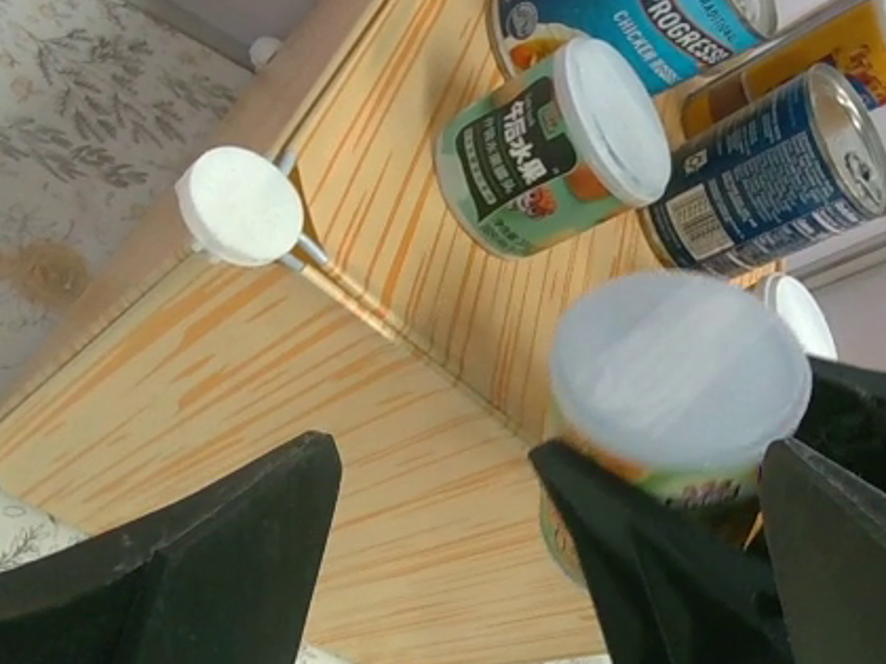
- L/R of the white cap near (243,211) w.r.t. gripper: Left.
- measured fingertip distance to the green can: 17 centimetres.
- remaining stroke from the fingertips to the white cap near (243,211): 10 centimetres.
